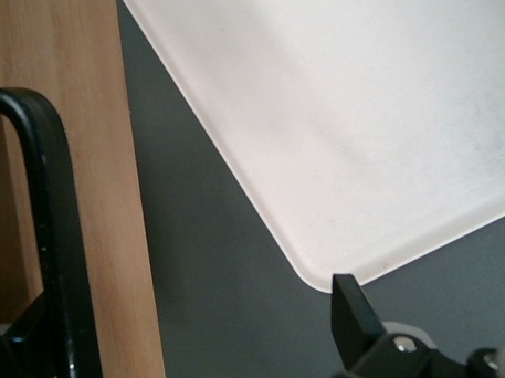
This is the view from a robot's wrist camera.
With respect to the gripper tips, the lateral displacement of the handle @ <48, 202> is 3.9 cm left.
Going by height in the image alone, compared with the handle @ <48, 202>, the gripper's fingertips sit lower.
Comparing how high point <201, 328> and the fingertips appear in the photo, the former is lower.
